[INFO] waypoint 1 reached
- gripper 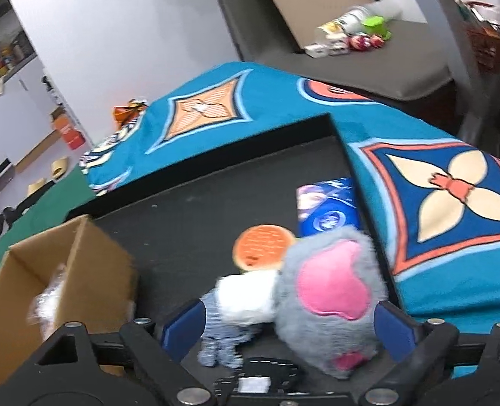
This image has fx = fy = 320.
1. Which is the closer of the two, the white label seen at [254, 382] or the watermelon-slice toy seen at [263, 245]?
white label
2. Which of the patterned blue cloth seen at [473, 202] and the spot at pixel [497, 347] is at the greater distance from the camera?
patterned blue cloth seen at [473, 202]
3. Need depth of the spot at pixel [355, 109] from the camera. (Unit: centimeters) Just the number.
39.0
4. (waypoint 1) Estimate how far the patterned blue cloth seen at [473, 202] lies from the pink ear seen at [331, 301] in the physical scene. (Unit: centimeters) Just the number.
18.7
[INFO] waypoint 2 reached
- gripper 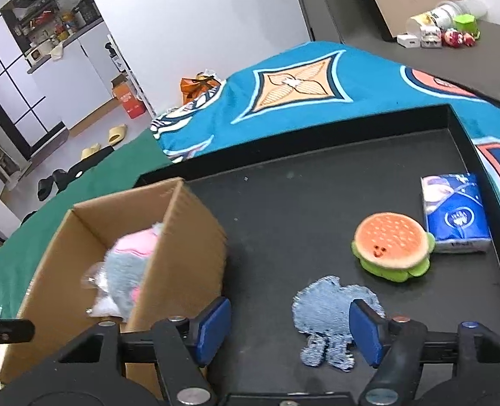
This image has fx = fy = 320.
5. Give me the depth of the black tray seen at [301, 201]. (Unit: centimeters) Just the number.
32.3
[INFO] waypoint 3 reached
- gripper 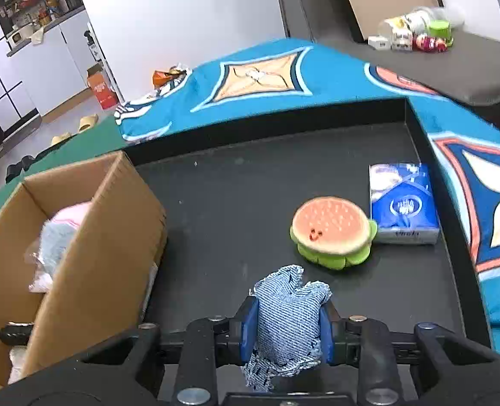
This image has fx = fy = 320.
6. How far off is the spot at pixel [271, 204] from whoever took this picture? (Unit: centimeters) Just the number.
29.3
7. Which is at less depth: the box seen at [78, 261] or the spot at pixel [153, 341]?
spot at pixel [153, 341]
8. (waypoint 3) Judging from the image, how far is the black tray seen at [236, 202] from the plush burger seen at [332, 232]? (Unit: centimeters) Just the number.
11.8
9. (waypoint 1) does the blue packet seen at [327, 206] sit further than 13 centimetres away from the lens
yes
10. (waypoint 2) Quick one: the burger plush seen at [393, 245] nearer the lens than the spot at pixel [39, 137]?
yes
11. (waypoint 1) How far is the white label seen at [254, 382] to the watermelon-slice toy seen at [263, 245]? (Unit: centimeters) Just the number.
11.2
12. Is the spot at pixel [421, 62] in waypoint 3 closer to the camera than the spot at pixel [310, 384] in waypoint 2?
no
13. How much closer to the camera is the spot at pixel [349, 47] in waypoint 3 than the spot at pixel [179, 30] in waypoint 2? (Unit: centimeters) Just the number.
71.9
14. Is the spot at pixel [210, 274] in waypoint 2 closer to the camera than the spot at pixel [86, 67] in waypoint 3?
yes
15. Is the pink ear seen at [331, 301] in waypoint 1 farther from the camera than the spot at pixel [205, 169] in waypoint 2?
no
